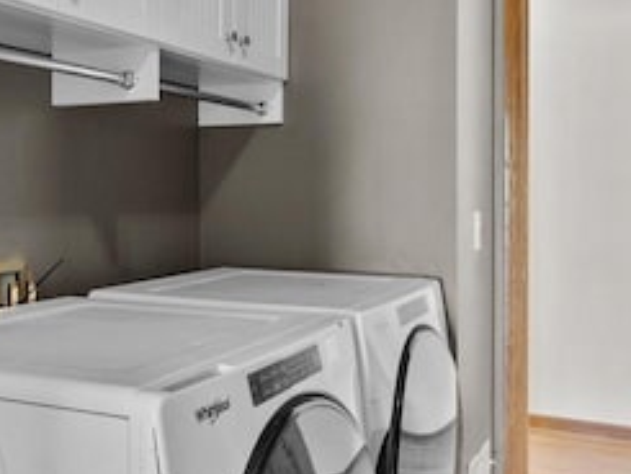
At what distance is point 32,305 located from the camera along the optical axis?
6.15 ft

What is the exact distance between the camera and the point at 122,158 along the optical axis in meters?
2.39

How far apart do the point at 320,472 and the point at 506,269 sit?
1.76 m

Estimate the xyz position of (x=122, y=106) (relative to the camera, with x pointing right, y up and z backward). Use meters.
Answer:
(-0.57, 0.38, -2.38)

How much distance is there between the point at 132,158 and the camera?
244 cm

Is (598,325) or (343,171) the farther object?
(598,325)

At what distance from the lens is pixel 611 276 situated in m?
4.41

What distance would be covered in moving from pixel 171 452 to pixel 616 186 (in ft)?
12.3

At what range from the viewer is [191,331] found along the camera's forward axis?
158 centimetres

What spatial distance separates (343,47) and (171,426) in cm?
176

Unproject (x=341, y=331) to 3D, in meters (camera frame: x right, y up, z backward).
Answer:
(0.05, -0.18, -1.66)

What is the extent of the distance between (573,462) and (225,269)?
2175mm

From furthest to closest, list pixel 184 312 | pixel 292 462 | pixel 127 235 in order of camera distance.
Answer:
pixel 127 235 → pixel 184 312 → pixel 292 462

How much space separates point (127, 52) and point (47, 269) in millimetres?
592

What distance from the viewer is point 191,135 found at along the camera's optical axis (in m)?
2.78

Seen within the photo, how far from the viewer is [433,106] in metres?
2.48

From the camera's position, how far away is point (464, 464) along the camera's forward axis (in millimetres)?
2619

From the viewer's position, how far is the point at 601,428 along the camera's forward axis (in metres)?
4.39

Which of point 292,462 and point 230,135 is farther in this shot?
point 230,135

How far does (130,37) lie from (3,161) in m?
0.43

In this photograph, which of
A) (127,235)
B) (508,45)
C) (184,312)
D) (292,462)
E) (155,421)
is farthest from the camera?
(508,45)

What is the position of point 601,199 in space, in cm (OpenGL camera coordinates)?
(146, 20, -440)

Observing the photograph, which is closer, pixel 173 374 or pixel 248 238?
pixel 173 374
